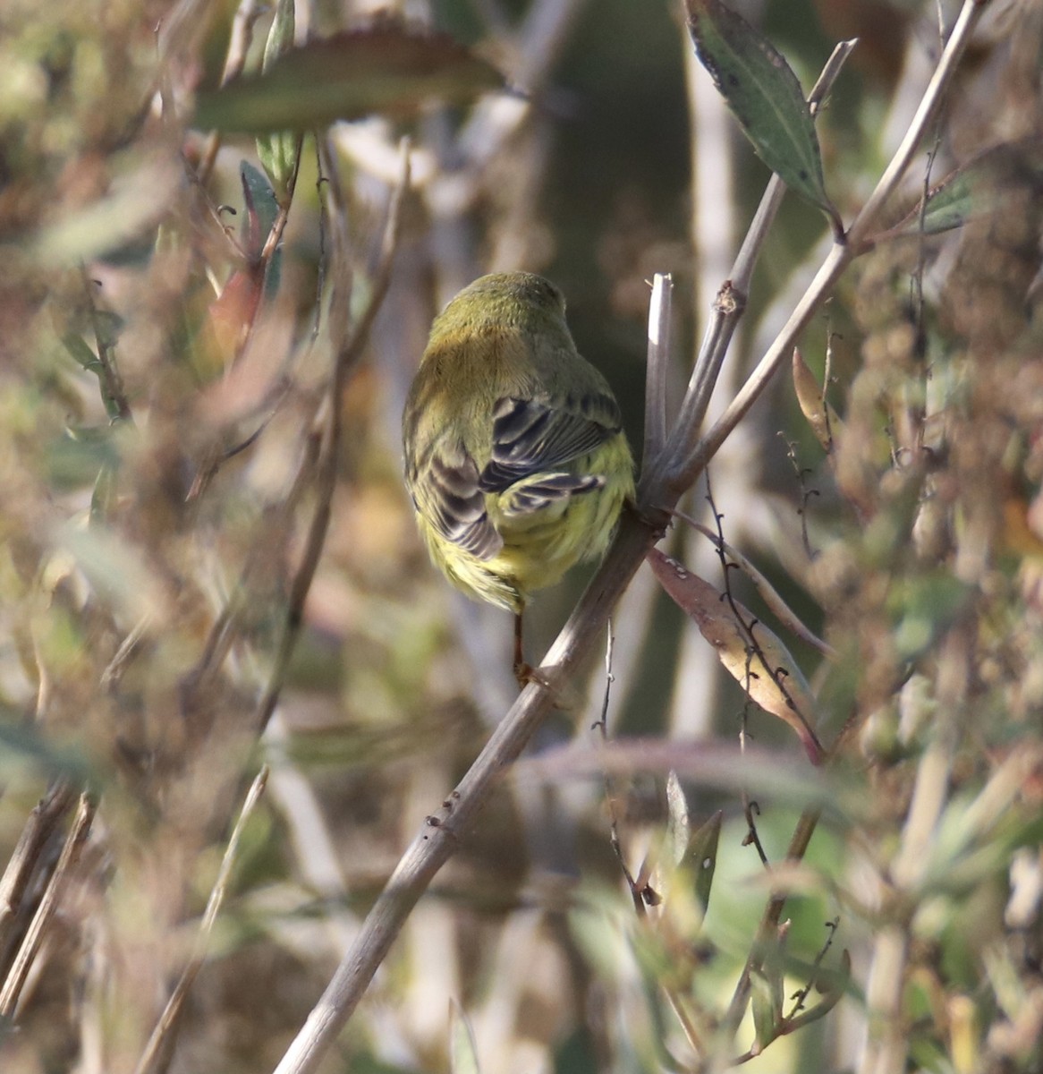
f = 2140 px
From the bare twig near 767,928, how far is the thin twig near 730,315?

6.0 in

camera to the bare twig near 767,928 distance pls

16.0 in

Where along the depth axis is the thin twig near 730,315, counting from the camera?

19.4 in

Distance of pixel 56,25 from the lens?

14.1 in

